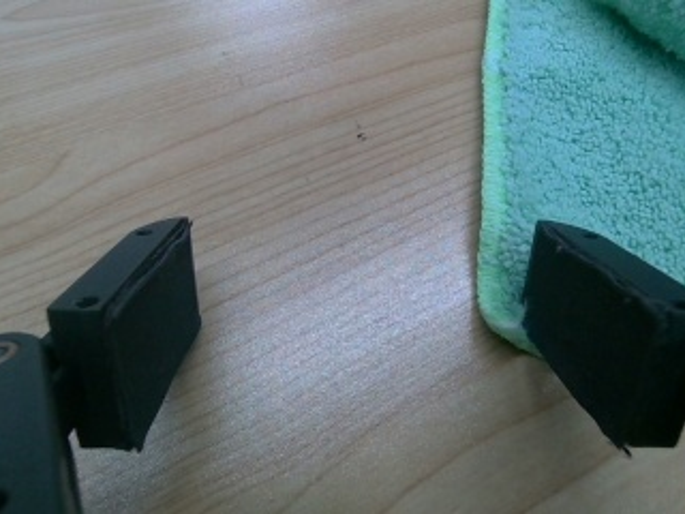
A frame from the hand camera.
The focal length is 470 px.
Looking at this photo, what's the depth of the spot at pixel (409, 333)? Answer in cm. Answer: About 10.4 centimeters from the camera.
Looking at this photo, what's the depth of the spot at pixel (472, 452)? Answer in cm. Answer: About 9.3 centimeters from the camera.
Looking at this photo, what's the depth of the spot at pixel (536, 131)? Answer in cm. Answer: About 13.0 centimeters from the camera.
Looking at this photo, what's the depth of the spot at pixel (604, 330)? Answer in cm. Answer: About 7.1 centimeters from the camera.
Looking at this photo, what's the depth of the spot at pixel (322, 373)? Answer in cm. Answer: About 9.9 centimeters from the camera.
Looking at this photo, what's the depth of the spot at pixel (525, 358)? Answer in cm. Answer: About 10.2 centimeters from the camera.
